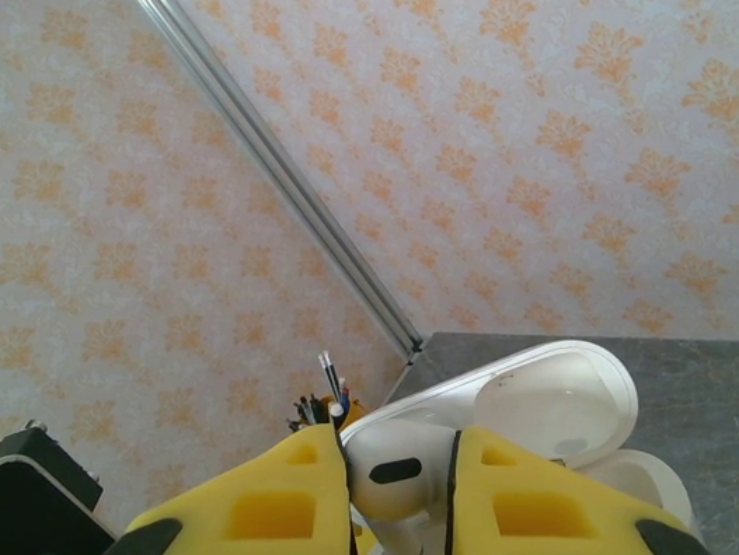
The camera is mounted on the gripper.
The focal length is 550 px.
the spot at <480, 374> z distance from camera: 103 mm.
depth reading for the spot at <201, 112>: 762 mm.
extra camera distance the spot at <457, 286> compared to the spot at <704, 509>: 336 mm.
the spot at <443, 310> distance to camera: 862 mm.
